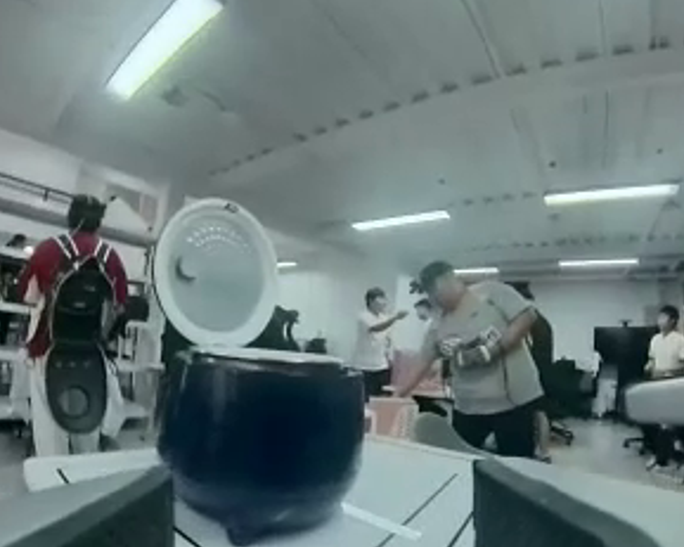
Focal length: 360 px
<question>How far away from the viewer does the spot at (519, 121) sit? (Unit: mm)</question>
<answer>Depth: 2628 mm.</answer>
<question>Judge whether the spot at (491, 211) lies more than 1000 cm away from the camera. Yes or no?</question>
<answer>No</answer>
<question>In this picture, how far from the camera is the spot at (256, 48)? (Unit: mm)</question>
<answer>It's roughly 2129 mm from the lens.</answer>
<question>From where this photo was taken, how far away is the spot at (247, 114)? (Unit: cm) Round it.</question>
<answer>About 289 cm.</answer>
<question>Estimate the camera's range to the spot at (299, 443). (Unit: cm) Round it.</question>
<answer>Somewhere near 38 cm.</answer>
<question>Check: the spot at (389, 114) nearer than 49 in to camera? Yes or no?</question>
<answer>No</answer>
